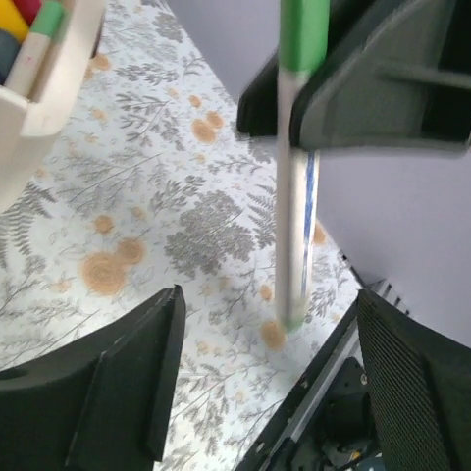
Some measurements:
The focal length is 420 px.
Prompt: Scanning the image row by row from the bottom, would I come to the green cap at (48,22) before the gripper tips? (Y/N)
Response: N.

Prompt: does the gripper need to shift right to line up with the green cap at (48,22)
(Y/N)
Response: N

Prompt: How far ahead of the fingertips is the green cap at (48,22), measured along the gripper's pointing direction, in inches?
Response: Looks like 7.4 inches.

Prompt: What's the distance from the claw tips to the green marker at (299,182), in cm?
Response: I'd put it at 4.8 centimeters.

